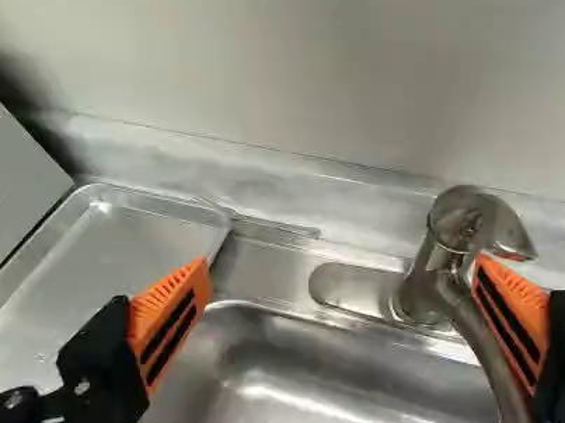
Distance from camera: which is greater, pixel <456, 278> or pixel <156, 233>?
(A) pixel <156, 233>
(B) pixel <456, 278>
A
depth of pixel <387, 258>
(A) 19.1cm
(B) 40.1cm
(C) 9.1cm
B
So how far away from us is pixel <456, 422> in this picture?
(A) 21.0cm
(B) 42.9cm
B
